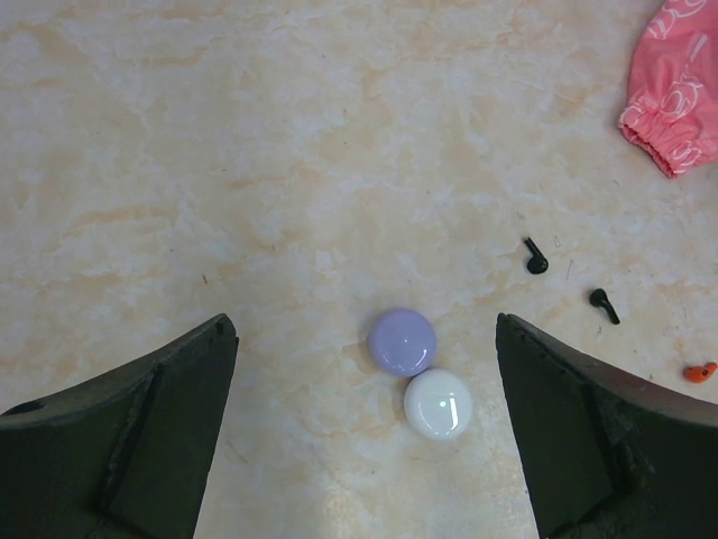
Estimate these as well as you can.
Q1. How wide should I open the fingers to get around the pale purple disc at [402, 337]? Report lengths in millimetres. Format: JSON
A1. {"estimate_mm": 49}

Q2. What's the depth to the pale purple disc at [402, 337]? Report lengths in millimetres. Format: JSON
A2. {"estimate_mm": 314}

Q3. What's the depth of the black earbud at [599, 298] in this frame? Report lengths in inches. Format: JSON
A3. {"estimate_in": 14.0}

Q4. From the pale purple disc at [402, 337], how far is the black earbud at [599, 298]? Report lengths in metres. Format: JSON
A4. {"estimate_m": 0.172}

